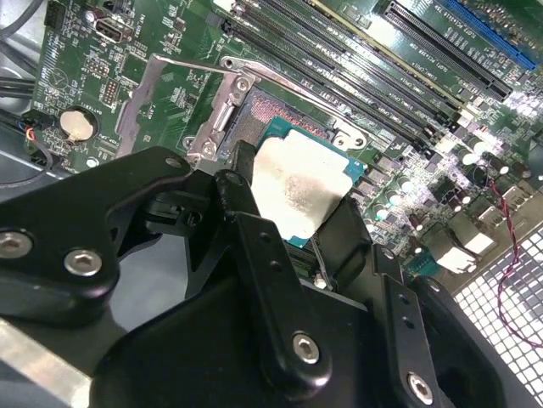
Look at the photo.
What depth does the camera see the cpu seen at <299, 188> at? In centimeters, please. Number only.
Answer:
14.4
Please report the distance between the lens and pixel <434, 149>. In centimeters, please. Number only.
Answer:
20.4
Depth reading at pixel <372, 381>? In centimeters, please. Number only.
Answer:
7.2
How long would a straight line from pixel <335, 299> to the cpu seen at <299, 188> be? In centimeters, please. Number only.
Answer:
6.3
